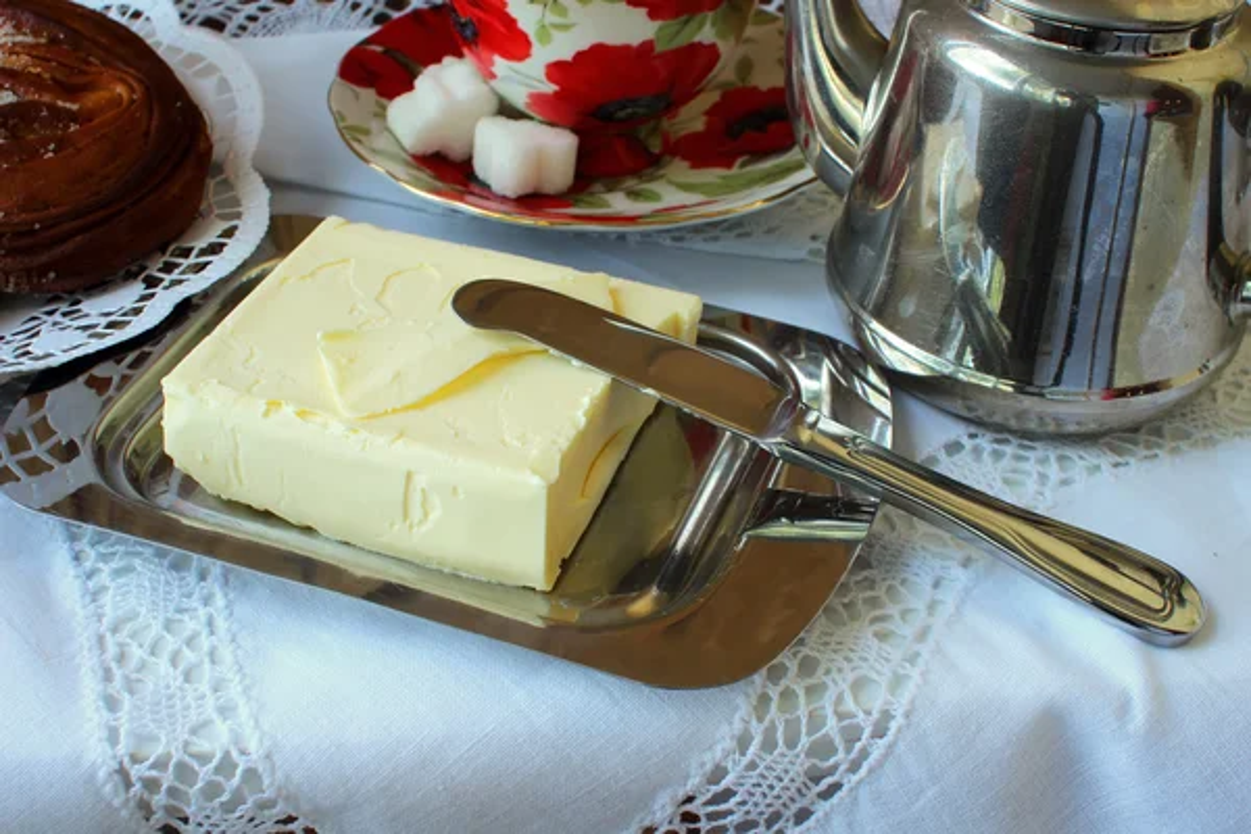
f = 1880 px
Operator: Does the white sugar cube at (443, 111) measure less than 4 centimetres from side to side? Return JSON.
Robot: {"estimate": true}
Operator: larger object among the knife handle at (1010, 534) and the butter knife? Return JSON.
Robot: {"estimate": "butter knife"}
Operator: distance camera the butter knife
I need it in centimeters. Return JSON.
Robot: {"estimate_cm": 42.5}
Operator: Could you figure out which of the knife handle at (1010, 534) and the white sugar cube at (443, 111) is farther away? Return JSON.
Robot: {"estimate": "white sugar cube"}
